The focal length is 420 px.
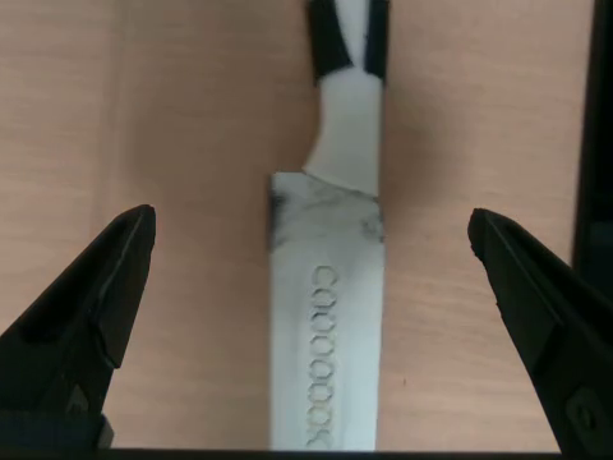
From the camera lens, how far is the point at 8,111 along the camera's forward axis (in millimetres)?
182

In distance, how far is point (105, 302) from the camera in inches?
3.35

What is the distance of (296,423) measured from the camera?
0.184m

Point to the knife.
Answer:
[327,276]

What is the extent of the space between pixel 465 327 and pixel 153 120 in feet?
0.576

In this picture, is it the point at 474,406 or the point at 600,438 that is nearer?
the point at 600,438

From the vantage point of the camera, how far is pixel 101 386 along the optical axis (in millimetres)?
86

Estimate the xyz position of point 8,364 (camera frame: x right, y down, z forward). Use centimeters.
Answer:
(-5.0, 2.3, 6.7)

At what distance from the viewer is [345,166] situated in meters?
0.183

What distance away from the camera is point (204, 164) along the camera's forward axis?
19.1 centimetres

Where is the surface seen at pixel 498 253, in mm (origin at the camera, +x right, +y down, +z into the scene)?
(50, 6, 112)

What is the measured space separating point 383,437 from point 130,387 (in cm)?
12.5

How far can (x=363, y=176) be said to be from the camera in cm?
18.4

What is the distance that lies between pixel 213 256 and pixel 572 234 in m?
0.168

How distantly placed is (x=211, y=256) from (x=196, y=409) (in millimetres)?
76

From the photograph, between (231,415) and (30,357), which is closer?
(30,357)

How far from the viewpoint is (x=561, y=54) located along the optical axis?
197 mm
